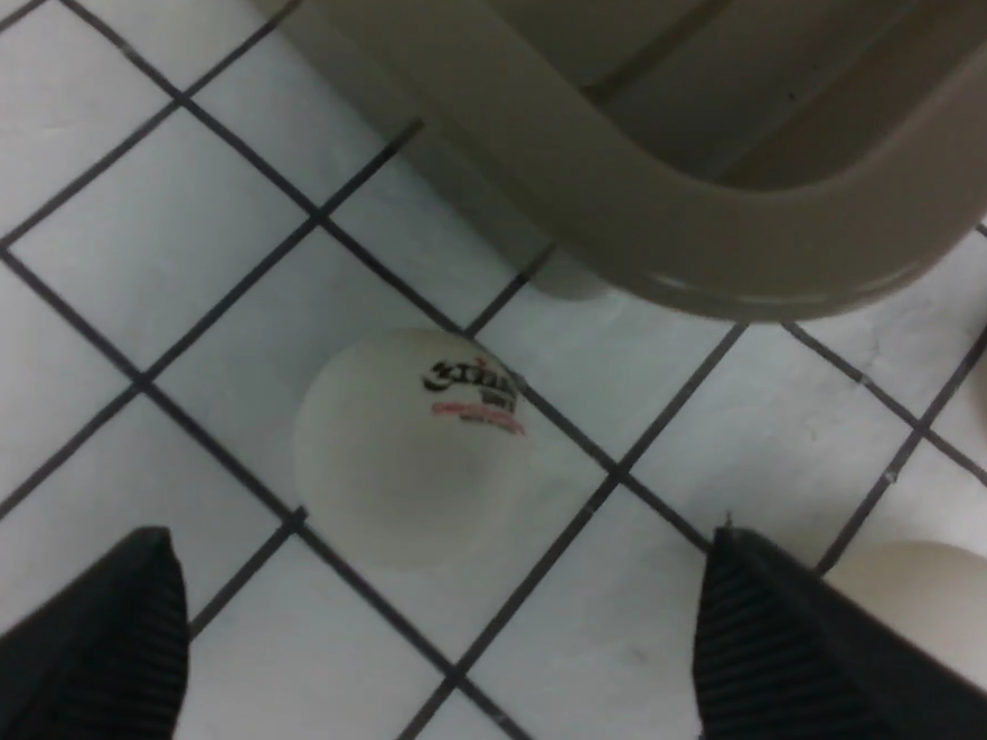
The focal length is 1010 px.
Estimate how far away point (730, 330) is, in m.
0.213
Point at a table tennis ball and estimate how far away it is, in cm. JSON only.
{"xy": [410, 436], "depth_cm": 16.2}
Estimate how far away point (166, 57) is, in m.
0.226
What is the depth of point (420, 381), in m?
0.164
